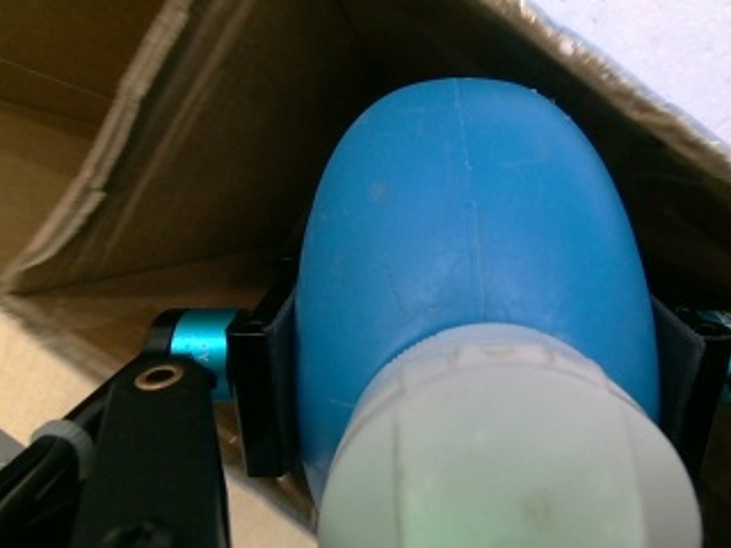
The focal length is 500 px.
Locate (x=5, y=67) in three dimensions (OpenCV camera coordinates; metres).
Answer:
(-0.123, -0.071, 0.182)

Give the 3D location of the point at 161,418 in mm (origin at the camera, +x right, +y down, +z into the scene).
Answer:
(-26, 19, 67)

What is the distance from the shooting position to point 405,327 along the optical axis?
0.07m

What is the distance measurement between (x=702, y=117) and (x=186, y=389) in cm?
24.9

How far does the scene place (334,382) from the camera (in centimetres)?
8.0

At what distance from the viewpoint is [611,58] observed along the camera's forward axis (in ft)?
0.73

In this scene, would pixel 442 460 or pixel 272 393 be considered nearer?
pixel 442 460

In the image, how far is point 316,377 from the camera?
8.3cm

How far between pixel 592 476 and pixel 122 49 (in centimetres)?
23.6

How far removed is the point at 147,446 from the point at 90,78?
0.645 feet

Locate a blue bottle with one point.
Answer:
(474, 256)

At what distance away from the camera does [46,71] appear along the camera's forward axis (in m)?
0.19

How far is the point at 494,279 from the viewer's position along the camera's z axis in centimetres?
7.3

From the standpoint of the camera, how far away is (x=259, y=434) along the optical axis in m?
0.09

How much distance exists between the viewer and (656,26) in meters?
0.22

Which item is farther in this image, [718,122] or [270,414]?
[718,122]

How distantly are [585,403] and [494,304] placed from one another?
0.02 metres

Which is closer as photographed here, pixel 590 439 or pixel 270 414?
pixel 590 439
